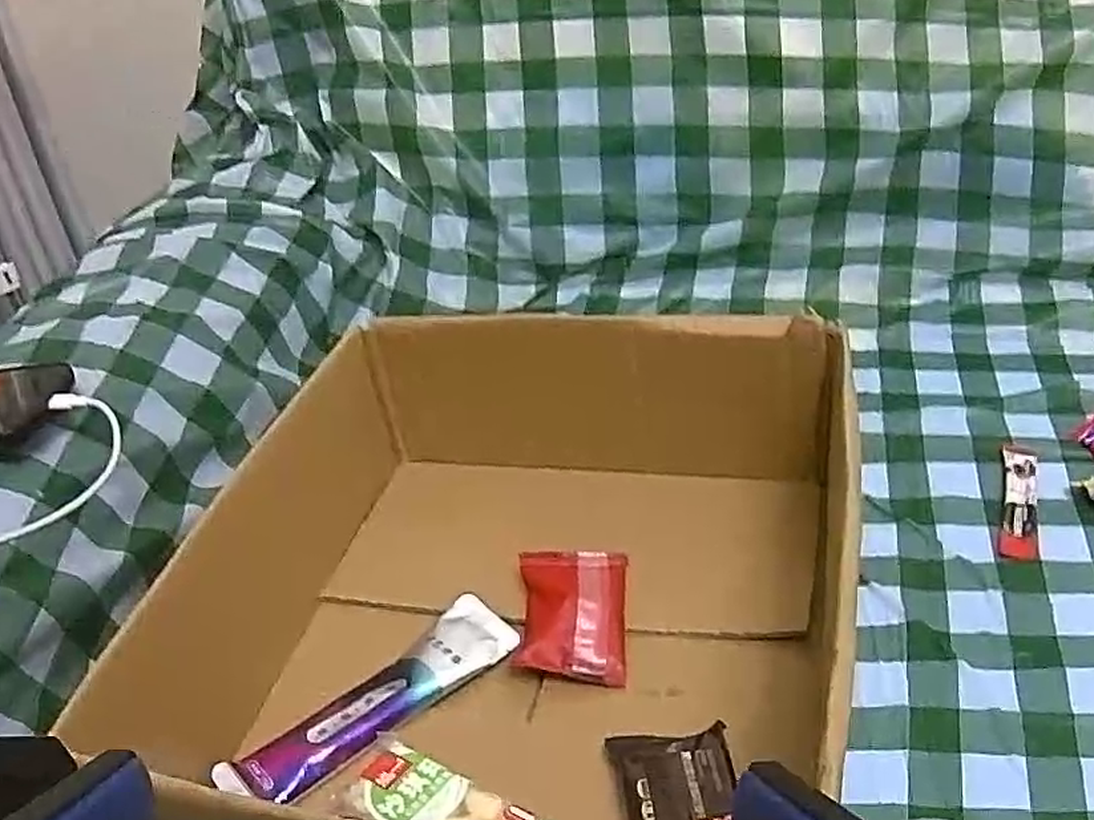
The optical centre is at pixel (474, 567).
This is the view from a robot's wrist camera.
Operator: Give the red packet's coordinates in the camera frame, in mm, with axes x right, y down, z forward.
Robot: (62, 40, 474)
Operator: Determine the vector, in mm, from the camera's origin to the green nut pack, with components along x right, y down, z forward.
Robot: (4, 106, 380)
